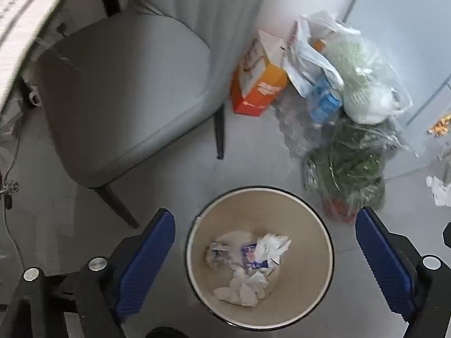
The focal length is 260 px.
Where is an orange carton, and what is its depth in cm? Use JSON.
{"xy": [260, 78], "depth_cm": 86.3}
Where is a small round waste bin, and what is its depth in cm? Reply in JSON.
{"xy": [262, 211], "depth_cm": 50.6}
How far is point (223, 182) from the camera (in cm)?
87.7
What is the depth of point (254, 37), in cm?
90.8
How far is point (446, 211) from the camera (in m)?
1.038
